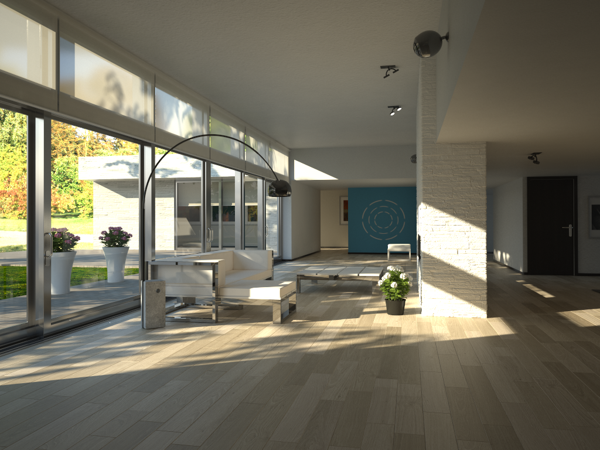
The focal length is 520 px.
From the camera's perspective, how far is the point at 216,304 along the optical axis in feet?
18.1

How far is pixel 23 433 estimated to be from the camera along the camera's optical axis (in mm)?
2636

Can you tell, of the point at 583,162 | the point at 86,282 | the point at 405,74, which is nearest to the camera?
the point at 86,282

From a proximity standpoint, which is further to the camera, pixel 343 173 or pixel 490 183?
pixel 343 173

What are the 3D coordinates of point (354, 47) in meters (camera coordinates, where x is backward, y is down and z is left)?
(-5.92, -1.94, -0.62)

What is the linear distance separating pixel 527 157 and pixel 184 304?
5019 mm

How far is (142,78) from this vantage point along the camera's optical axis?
20.9 ft

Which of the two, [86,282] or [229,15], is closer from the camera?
[229,15]

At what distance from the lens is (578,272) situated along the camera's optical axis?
10.1 meters

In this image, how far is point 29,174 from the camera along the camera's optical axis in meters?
4.78

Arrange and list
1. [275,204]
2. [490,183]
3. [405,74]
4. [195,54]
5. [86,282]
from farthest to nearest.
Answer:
1. [275,204]
2. [490,183]
3. [405,74]
4. [195,54]
5. [86,282]

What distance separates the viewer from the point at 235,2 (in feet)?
15.4

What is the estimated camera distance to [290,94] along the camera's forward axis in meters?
8.05

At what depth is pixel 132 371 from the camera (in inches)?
147

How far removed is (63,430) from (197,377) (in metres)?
1.04

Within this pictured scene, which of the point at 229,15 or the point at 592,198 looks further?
the point at 592,198

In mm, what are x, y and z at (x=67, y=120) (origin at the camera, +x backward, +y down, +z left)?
(-5182, -976, 2323)

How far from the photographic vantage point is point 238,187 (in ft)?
33.3

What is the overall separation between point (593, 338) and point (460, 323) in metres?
1.22

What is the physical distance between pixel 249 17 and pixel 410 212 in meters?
12.6

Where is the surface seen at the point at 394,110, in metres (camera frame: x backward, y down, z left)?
(-9.26, -1.92, -1.68)

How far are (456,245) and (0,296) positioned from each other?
178 inches

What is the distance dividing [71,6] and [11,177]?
1654 mm
